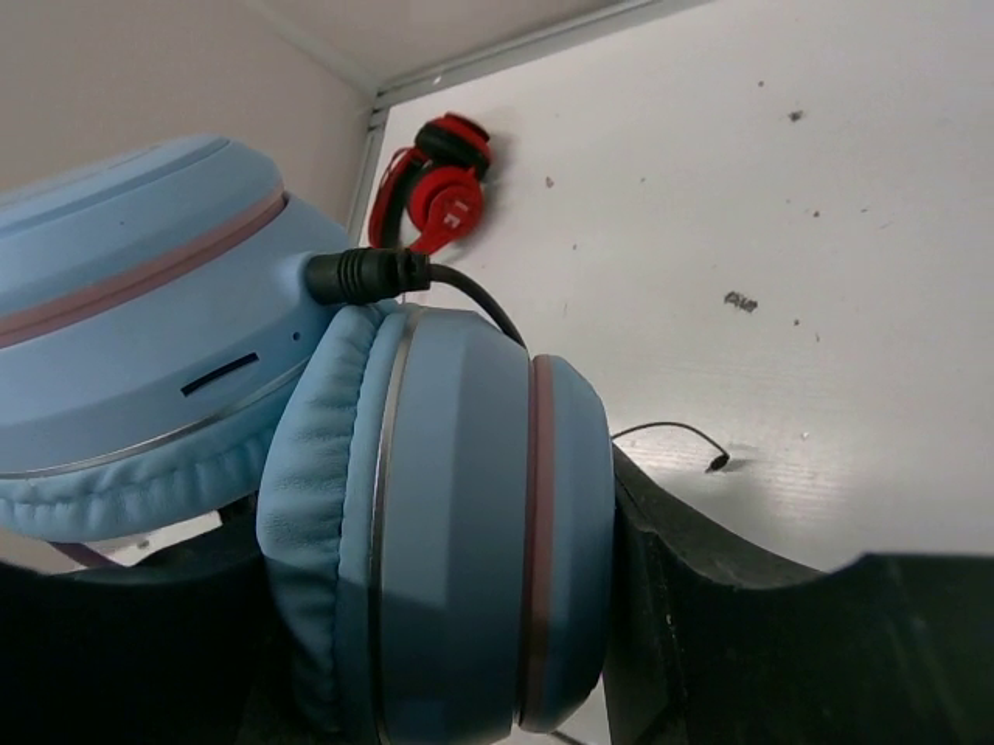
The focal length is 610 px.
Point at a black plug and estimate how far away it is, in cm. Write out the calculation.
Location: (357, 275)
Opposite edges: (303, 278), (429, 273)
Apparent size = √((429 - 303)² + (278 - 273)²) = 126 px
Real size ≈ 2.3 cm
Distance = focal length · real size / apparent size = 610 · 2.3 / 126 = 11.1 cm
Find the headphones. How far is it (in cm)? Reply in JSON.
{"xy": [432, 177], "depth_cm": 66.5}
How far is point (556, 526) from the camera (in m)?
0.09
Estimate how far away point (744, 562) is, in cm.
7.3
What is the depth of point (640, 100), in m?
0.62
